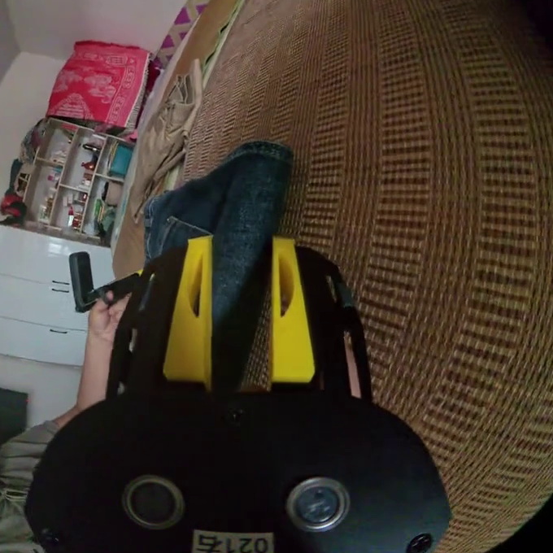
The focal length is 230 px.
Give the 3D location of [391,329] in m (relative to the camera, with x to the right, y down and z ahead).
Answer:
(0.082, 0.039, 0.155)

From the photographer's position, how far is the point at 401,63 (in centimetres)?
13.5

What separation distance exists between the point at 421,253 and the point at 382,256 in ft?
0.096

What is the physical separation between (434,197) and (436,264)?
0.045 metres

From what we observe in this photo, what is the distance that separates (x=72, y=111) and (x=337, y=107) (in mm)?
3052

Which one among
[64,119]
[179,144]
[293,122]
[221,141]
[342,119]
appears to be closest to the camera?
[342,119]

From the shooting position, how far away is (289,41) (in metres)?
0.246

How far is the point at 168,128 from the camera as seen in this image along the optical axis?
18.00 inches

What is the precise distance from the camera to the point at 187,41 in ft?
3.565

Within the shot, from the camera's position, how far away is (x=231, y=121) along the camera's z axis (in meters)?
0.342

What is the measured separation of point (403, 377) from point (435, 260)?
80 millimetres

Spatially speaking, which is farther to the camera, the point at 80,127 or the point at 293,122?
the point at 80,127

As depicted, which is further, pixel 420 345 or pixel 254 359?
pixel 254 359

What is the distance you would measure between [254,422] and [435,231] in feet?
0.500

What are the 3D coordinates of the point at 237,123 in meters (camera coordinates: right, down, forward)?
(-0.061, -0.255, 0.329)

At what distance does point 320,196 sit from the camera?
20.7 centimetres

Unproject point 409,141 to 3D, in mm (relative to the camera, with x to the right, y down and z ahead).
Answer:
(106, -97, 144)

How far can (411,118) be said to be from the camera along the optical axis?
0.457ft

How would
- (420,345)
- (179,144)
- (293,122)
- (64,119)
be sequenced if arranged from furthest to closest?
(64,119), (179,144), (293,122), (420,345)

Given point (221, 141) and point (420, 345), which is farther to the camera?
point (221, 141)

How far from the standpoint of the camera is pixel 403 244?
151mm

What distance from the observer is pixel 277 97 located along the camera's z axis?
258 mm

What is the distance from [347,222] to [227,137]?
0.292 metres
